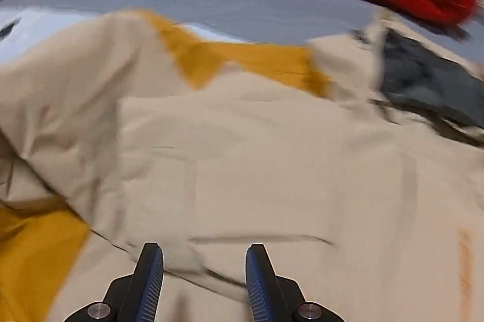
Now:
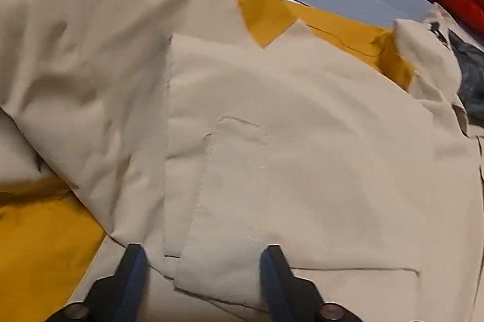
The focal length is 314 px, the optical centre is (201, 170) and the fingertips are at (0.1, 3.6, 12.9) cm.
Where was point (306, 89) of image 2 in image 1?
[222, 117]
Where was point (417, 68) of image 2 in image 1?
[332, 76]
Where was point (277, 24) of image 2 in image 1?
[209, 68]
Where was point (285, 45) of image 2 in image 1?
[214, 84]
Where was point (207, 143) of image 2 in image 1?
[147, 163]
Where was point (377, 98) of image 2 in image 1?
[288, 111]
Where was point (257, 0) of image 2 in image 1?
[190, 54]
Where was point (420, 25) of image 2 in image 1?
[340, 37]
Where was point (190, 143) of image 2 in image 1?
[136, 167]
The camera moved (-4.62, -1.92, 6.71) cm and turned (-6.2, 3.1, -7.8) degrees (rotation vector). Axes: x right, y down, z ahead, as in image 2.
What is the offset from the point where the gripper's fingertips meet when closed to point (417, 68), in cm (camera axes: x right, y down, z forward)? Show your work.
Match in image 1: (332, 76)
Lens distortion: too large to triangulate
Depth: about 18.7 cm
Right of the camera: about 16.4 cm
Down from the camera: about -7.8 cm
Offset = (right, down, depth) - fingertips = (16.4, -7.8, 18.7) - (0.1, 3.6, 12.9) = (16.3, -11.4, 5.8) cm
Is that point where the fingertips would close? no
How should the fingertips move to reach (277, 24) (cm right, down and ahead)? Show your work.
Match in image 1: (209, 68)
Lens distortion: too large to triangulate
Depth: about 19.5 cm
Right of the camera: about 5.2 cm
Down from the camera: about -10.1 cm
Offset = (right, down, depth) - fingertips = (5.2, -10.1, 19.5) - (0.1, 3.6, 12.9) = (5.1, -13.7, 6.6) cm
Is that point where the fingertips would close? no
